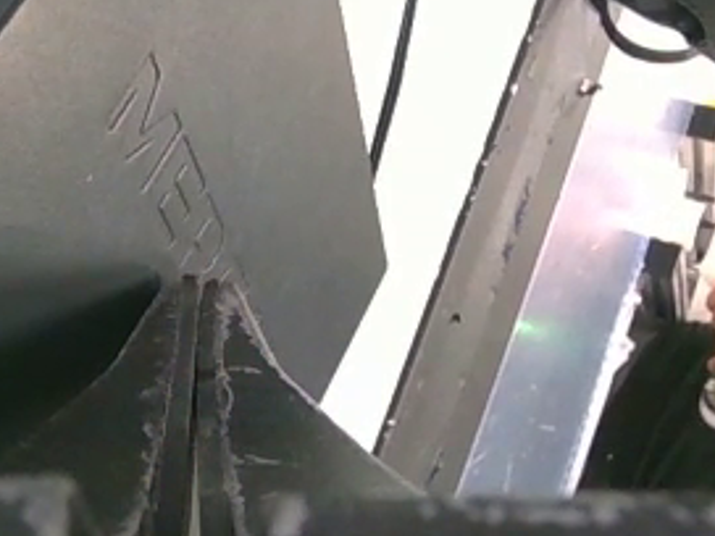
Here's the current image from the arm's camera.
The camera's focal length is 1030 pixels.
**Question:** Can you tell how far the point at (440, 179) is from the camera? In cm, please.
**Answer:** Approximately 35.6 cm.

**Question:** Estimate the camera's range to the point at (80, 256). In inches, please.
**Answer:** That's 4.9 in.

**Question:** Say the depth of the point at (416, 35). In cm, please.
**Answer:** Around 29.7 cm.

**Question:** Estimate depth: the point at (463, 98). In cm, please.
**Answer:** Around 35.1 cm.

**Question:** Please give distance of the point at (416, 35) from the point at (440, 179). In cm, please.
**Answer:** They're about 7.0 cm apart.

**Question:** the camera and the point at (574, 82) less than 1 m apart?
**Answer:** Yep

